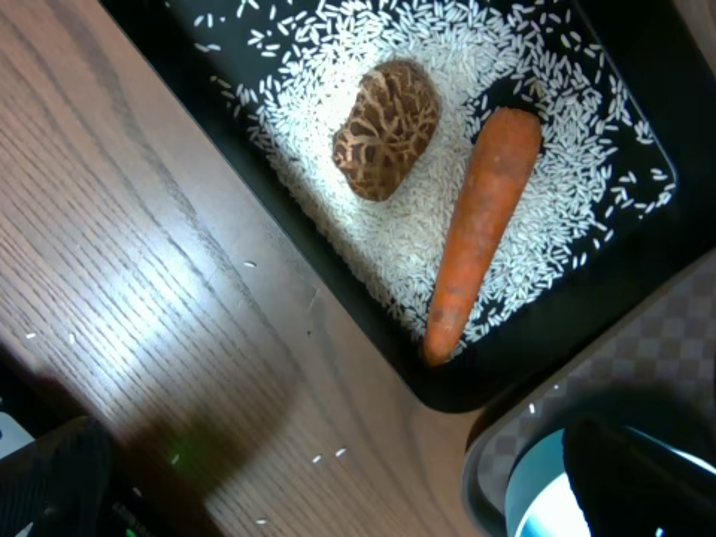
Report the distance the carrot at (507, 142) lies ahead of the fingertips along the gripper's heading.
a. 69.8 cm
b. 14.8 cm
c. 32.1 cm
-> b. 14.8 cm
Teleop check — nudging the hand 6 cm forward, would it still be short of the black tray at (528, 348)?
a. No
b. Yes
-> b. Yes
left/right distance from the fingertips to the black tray at (528, 348)
a. 9.9 cm right
b. 9.9 cm left
-> a. 9.9 cm right
the move, not forward, that aims the claw at the carrot at (507, 142)?
a. 7.6 cm right and 2.8 cm up
b. 7.6 cm left and 2.8 cm down
c. 7.6 cm right and 2.8 cm down
d. 7.6 cm left and 2.8 cm up
-> a. 7.6 cm right and 2.8 cm up
